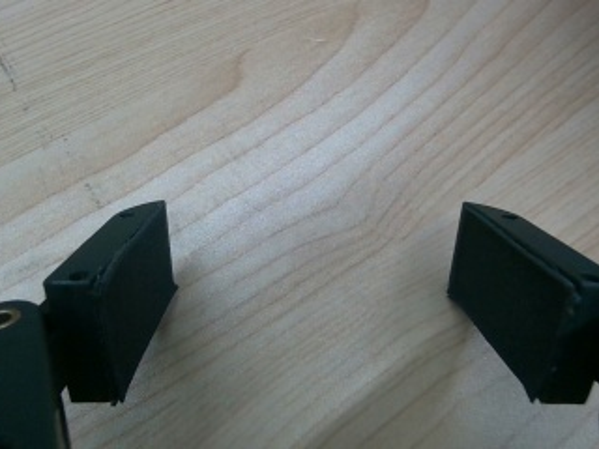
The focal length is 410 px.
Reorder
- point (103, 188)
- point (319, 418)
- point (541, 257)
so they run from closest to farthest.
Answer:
point (541, 257) → point (319, 418) → point (103, 188)

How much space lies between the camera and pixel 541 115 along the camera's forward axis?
0.139 m

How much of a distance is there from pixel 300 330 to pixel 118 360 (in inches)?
1.90

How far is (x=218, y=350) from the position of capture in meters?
0.100

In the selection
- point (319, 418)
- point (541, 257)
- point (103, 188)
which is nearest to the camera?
point (541, 257)

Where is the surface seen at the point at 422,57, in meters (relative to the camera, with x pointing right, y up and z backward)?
(0.044, 0.061, -0.148)

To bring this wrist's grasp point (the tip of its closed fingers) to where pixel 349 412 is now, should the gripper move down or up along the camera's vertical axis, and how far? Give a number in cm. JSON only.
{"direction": "down", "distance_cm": 3.7}

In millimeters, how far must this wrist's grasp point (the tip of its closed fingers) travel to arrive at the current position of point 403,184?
35

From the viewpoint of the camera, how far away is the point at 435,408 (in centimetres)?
9.8

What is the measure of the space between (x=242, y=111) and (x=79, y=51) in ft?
0.216

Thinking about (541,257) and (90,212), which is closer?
(541,257)

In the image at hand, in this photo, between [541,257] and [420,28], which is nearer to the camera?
[541,257]

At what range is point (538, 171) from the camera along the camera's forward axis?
130 mm

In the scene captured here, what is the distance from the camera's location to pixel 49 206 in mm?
114

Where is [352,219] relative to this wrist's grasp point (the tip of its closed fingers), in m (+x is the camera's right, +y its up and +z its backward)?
(0.011, 0.009, -0.004)

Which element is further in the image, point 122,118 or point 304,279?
point 122,118

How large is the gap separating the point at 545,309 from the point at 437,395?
0.042m

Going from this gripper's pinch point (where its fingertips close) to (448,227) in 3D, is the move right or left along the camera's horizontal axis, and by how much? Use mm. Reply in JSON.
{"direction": "right", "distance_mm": 39}

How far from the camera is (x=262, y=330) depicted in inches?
4.05

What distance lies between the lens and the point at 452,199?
123 mm

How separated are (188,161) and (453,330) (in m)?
0.089

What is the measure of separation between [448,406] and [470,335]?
0.019m

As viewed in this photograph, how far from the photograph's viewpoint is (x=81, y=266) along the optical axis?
0.210 feet

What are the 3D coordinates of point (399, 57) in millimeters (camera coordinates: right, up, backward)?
(36, 60, -148)

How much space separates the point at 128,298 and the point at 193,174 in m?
0.059

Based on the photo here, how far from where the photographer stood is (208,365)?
0.322 feet

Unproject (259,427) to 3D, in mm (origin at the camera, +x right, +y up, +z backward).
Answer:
(-9, -47, -93)
